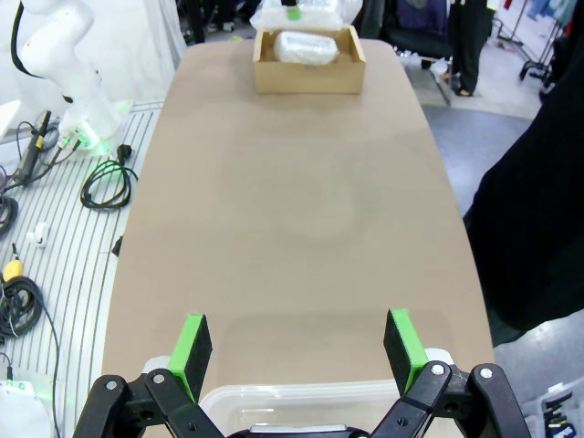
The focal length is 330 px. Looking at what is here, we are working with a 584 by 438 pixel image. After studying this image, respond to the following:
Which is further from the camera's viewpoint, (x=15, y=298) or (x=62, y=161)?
(x=62, y=161)

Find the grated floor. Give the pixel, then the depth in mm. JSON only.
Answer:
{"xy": [55, 275], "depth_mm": 628}

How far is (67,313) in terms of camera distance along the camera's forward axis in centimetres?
58.5

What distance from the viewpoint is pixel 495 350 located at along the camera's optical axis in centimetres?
128.9

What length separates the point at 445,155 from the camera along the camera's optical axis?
1.84m

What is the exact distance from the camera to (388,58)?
0.81 meters

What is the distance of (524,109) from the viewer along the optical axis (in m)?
2.20

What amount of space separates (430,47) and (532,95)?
1.41 m

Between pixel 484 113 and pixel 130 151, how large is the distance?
7.728 ft

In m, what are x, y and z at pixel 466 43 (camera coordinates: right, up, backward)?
(1.234, 1.297, -1.868)

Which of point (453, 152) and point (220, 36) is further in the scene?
point (220, 36)

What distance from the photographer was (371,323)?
0.46 metres

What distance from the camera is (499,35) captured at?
286.5 cm

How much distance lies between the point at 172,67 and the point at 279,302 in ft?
6.59

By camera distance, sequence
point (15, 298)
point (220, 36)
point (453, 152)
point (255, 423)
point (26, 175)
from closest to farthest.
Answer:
point (255, 423)
point (15, 298)
point (26, 175)
point (453, 152)
point (220, 36)

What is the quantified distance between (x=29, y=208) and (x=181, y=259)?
0.61m

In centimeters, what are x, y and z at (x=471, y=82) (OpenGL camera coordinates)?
(135.6, 109.2, -209.9)

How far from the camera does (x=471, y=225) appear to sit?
701mm
